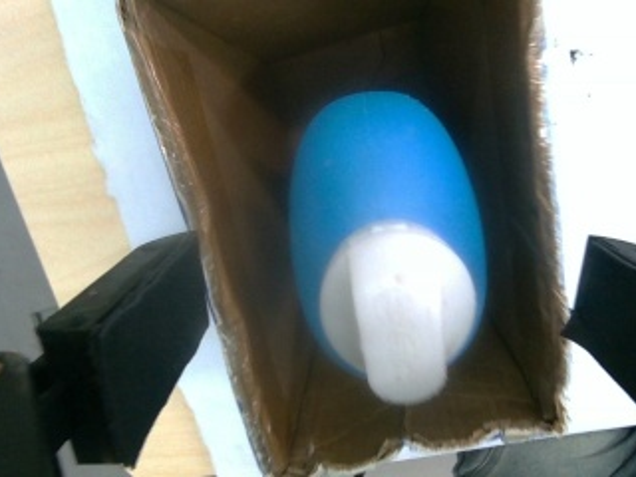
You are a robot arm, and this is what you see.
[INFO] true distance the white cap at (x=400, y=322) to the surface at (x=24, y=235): 1244 mm
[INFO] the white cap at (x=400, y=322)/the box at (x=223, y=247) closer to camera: The white cap
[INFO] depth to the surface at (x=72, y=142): 313 mm
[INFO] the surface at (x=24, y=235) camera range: 1091 mm
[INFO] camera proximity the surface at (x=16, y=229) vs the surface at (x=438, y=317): The surface at (x=438, y=317)
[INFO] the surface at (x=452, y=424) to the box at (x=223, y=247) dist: 91 mm
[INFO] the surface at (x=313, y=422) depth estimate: 161 mm
